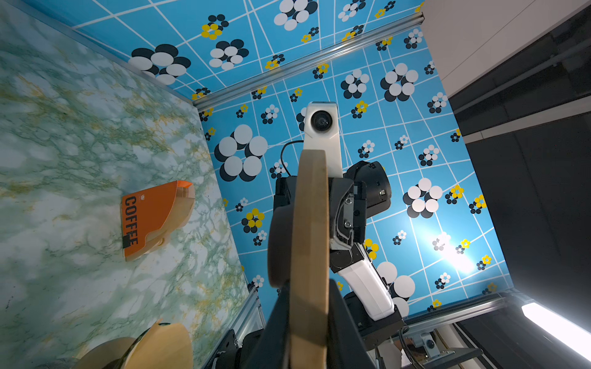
Q1. distance from camera to the spot at pixel 293,335? Report lengths in centimeters.
A1. 6.8 cm

Q2. does the spot at pixel 146,232 sit closer to the lens than the spot at pixel 64,231 does
Answer yes or no.
A2. No

Q3. How far away from the viewer does the spot at pixel 274,92 sit? Report lengths in centimeters.
A3. 85.4 cm

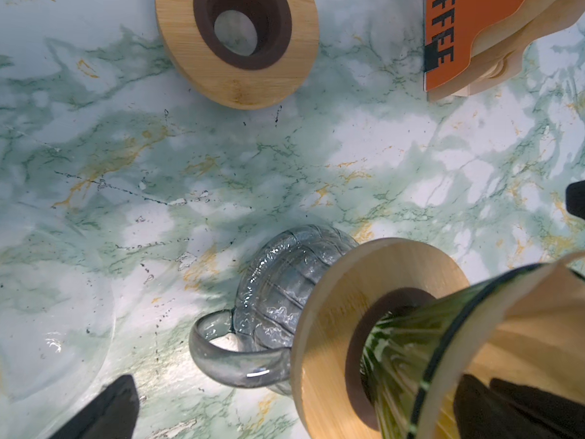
Q4. distance from camera to the spot at pixel 454,353? Report lengths in centimeters.
A4. 7.9 cm

Q5. does the spot at pixel 98,241 sit closer to the lens than the spot at pixel 470,140 does
Answer yes or no.
A5. Yes

Q6. How far away from the viewer does the spot at pixel 264,332 sit? Report lengths in centimeters.
A6. 19.4 cm

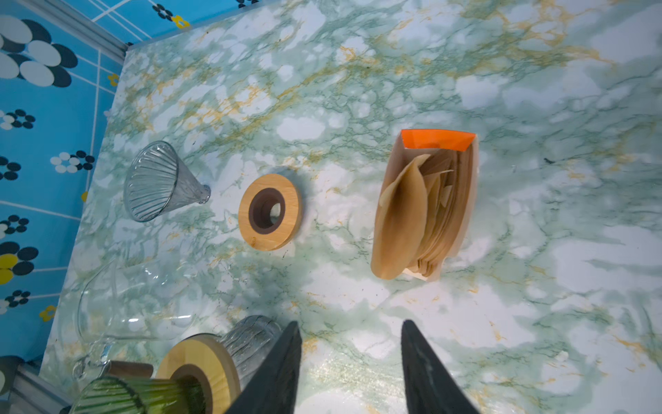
Q7. distance from camera to the spot at pixel 202,224? Report lengths in centimeters.
A7. 39.0 cm

Q8. does the spot at pixel 152,297 sit closer to the lens than the spot at pixel 454,54 does
Answer yes or no.
A8. No

Q9. How far away from the viewer does the spot at pixel 323,258 sit? Report lengths in centimeters.
A9. 30.3 cm

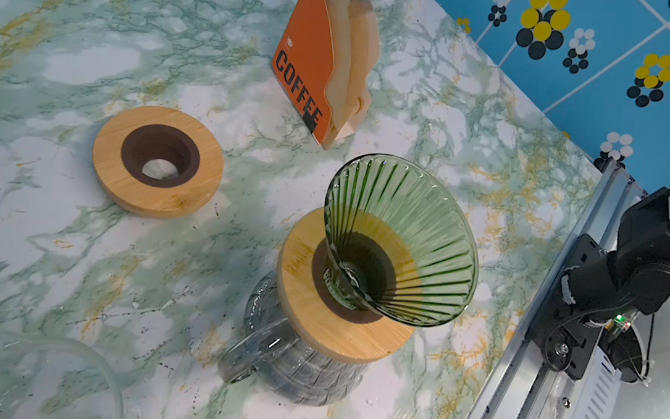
Q10. distance from camera to the spot at pixel 313,344? Report lengths in centimeters.
A10. 23.8 cm

Q11. does the spot at pixel 328,70 sit closer to the lens than the spot at pixel 399,106 does
Answer yes or no.
A11. Yes

Q12. How far away from the viewer does the spot at pixel 149,162 sit? Report lengths in centimeters.
A12. 36.9 cm

